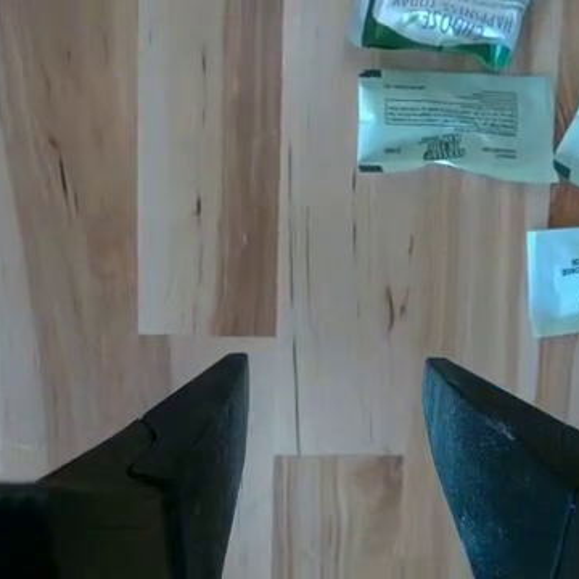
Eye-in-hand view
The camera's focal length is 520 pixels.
remaining end effector advance to the packets - 7.6cm.
left-right and up-down from the gripper axis to the packets - 3.9cm to the right, 4.9cm up.
